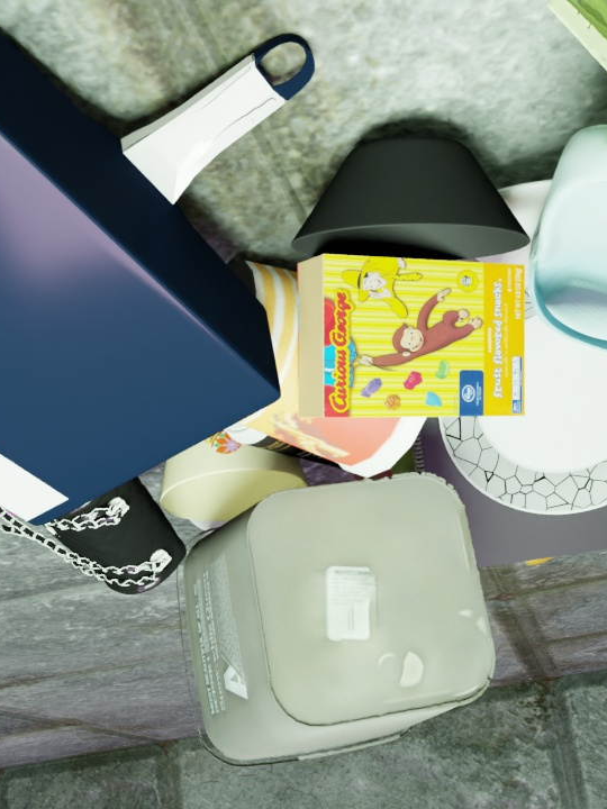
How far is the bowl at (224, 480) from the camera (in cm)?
82.9
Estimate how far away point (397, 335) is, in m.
0.575
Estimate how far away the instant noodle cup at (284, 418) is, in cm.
65.3
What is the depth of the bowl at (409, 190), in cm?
53.9
